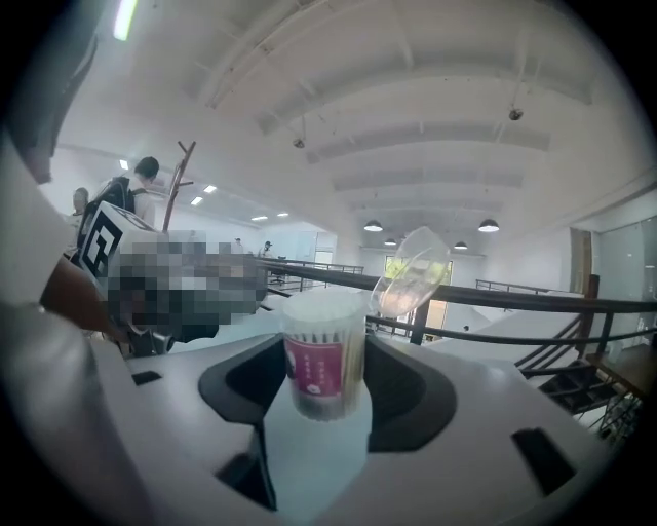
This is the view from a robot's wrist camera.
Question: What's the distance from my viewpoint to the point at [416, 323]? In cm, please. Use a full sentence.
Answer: The estimated depth of the point at [416, 323] from the camera is 69.6 cm.

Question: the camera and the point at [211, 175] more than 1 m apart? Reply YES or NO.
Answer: YES

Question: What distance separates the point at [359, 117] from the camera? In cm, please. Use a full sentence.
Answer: The depth of the point at [359, 117] is 236.0 cm.

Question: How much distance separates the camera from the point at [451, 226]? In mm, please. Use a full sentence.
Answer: Looking through the camera, the point at [451, 226] is about 5113 mm away.

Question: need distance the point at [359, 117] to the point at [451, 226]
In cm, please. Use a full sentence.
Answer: The Euclidean distance from the point at [359, 117] to the point at [451, 226] measures 527.0 cm.

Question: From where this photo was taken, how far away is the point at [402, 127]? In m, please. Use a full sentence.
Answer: The camera sees the point at [402, 127] at a depth of 2.399 m.

